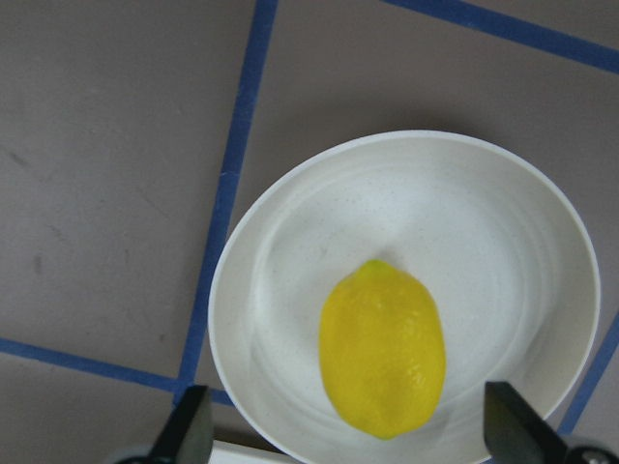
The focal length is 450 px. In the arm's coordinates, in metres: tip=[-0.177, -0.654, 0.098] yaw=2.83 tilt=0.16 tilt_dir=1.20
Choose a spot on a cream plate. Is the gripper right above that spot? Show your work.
Cream plate: pixel (289, 291)
Where the gripper would land: (339, 340)
Offset right in the image ~ -0.025 m
Offset up in the image ~ 0.003 m
Image right, in the arm's axes = (cos(yaw), sin(yaw)) = (cos(2.83), sin(2.83)) = (-0.952, 0.307)
Image up, in the arm's axes = (-sin(yaw), cos(yaw)) = (-0.307, -0.952)
Move = offset right * image right + offset up * image up = -0.025 * (-0.952, 0.307) + 0.003 * (-0.307, -0.952) = (0.023, -0.011) m
Target = tip + move = (-0.177, -0.654) + (0.023, -0.011) = (-0.154, -0.665) m
Distance to move = sqrt(0.023**2 + (-0.011)**2) = 0.025 m
Lined up (within 0.02 m)? 0.025 >= 0.02, so no
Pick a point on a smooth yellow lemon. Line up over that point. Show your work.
Smooth yellow lemon: pixel (382, 348)
Where the gripper would land: (339, 340)
Offset right in the image ~ 0.018 m
Offset up in the image ~ 0.000 m
Image right, in the arm's axes = (cos(yaw), sin(yaw)) = (cos(2.83), sin(2.83)) = (-0.952, 0.307)
Image up, in the arm's axes = (-sin(yaw), cos(yaw)) = (-0.307, -0.952)
Move = offset right * image right + offset up * image up = 0.018 * (-0.952, 0.307) + 0.000 * (-0.307, -0.952) = (-0.017, 0.006) m
Target = tip + move = (-0.177, -0.654) + (-0.017, 0.006) = (-0.194, -0.648) m
Distance to move = sqrt((-0.017)**2 + 0.006**2) = 0.018 m
Already lined up (within 0.02 m)? 0.018 < 0.02, so yes
